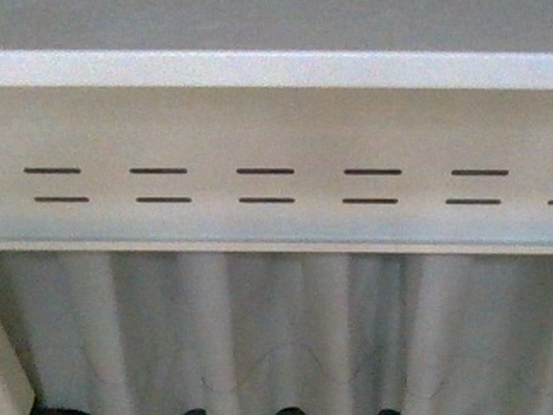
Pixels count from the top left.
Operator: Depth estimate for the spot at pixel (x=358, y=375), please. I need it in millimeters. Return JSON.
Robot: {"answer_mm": 759}
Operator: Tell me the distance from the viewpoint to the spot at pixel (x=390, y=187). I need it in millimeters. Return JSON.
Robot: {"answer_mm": 617}
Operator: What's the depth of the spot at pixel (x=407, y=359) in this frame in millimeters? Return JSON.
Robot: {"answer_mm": 732}
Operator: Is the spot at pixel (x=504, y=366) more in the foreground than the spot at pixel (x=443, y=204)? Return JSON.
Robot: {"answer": false}
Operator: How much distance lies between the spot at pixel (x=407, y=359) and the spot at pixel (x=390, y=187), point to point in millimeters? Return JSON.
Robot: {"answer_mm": 221}
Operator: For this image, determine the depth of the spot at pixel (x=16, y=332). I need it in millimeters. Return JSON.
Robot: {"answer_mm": 768}
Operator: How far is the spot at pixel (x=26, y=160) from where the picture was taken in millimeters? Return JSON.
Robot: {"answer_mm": 603}
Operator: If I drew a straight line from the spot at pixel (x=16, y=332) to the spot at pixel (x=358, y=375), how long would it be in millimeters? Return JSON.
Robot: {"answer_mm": 394}
